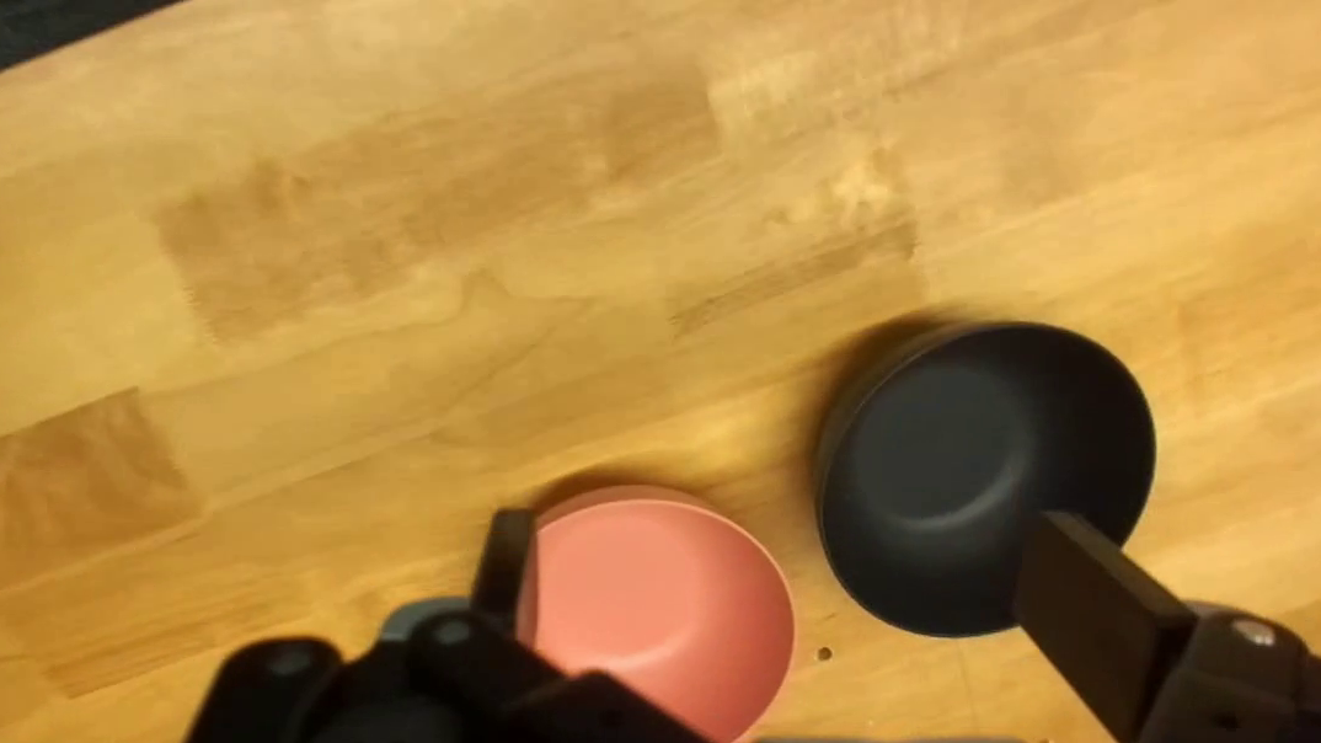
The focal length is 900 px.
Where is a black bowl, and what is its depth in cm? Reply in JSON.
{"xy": [991, 426], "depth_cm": 50.9}
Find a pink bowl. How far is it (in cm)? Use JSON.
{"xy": [658, 607], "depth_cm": 53.0}
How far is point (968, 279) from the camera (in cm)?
48.1
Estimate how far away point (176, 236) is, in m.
0.44
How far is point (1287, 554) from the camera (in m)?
0.57
